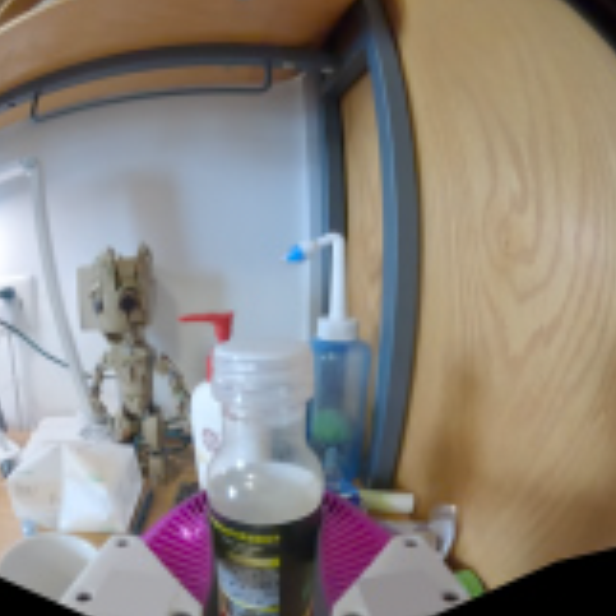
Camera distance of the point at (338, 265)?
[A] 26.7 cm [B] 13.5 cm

A

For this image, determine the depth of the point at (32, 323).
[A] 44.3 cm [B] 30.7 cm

B

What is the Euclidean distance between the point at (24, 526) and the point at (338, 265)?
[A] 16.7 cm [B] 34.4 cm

B

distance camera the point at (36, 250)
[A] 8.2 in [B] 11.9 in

B

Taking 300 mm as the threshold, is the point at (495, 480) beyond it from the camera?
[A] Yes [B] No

B

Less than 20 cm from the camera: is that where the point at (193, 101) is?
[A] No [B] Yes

A

